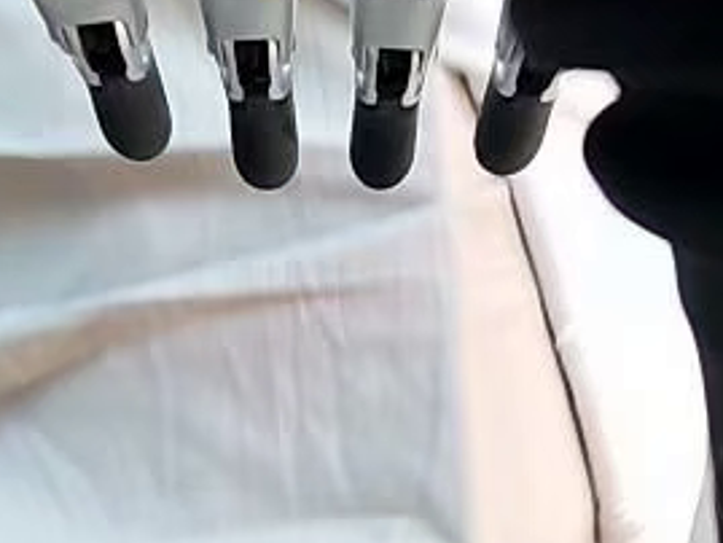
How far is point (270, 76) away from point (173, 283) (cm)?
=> I get 24.6cm.
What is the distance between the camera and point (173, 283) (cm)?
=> It's roughly 40.0cm from the lens.
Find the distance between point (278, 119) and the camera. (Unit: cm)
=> Depth: 17.9cm.
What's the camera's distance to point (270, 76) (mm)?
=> That's 168mm.
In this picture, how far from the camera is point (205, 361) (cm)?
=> It's roughly 40.7cm from the lens.
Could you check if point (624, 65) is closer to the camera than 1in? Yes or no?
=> No.
